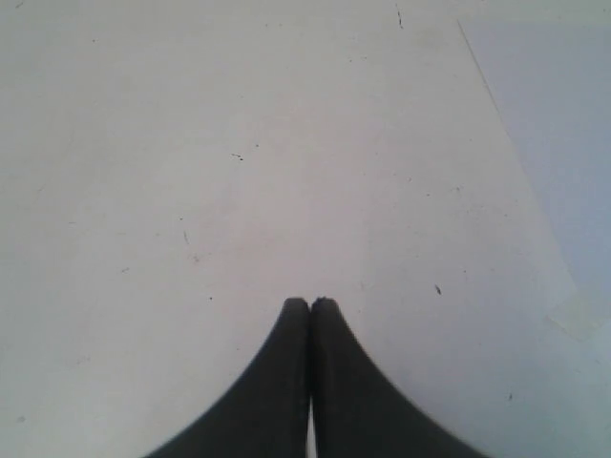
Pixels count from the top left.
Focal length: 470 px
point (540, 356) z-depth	24 centimeters
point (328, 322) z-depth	10 centimeters
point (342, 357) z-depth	9 centimeters
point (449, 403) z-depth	22 centimeters
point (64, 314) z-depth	24 centimeters
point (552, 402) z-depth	23 centimeters
